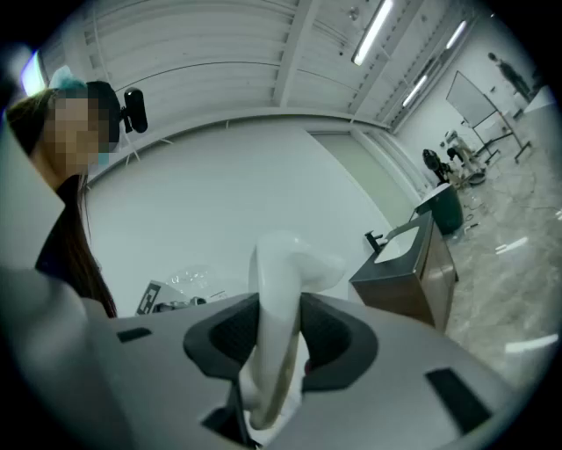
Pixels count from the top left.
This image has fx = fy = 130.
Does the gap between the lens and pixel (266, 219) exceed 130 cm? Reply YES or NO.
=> NO.
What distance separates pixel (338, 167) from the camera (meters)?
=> Approx. 1.338 m.
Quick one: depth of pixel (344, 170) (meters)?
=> Approx. 1.350 m.
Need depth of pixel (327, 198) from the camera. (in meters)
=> Approx. 1.092 m.
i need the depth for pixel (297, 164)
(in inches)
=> Approx. 46.7 in.
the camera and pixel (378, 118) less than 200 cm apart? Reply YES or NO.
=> NO.
